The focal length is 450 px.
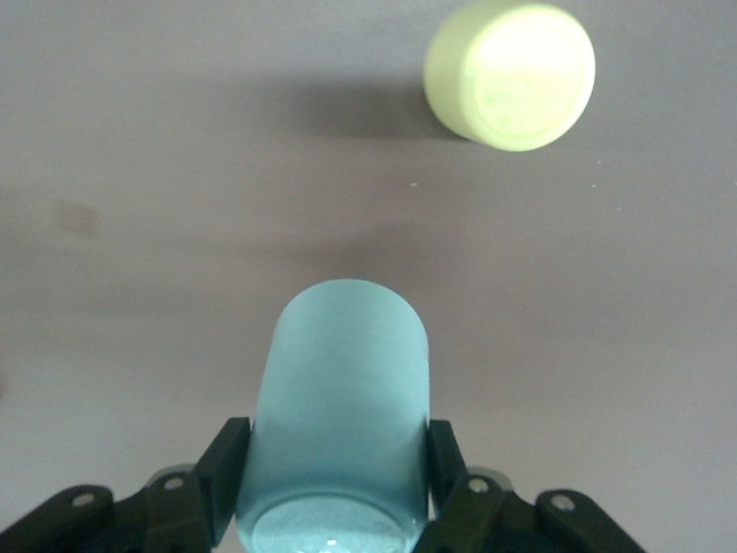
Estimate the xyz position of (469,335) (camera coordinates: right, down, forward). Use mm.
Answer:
(74, 44, 338)

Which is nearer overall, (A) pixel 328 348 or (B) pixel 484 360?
(A) pixel 328 348

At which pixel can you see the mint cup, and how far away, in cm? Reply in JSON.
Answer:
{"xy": [336, 416], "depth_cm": 12.7}

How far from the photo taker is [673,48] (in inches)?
9.65

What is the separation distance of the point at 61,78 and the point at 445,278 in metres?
0.271

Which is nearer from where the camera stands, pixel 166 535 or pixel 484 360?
pixel 166 535

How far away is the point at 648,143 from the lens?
0.269m

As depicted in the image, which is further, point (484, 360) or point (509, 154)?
point (484, 360)

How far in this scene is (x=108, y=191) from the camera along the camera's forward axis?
0.296 m

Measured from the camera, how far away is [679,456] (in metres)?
0.388

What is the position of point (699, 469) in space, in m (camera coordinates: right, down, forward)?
(0.293, 0.171, 0.394)

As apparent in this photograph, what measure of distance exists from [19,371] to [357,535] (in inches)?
15.42

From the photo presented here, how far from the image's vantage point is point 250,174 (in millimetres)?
287

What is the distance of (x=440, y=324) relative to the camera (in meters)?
0.334

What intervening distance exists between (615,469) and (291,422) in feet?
1.264

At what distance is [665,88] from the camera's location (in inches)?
10.02

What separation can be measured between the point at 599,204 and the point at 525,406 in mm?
175

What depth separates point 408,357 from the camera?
158mm
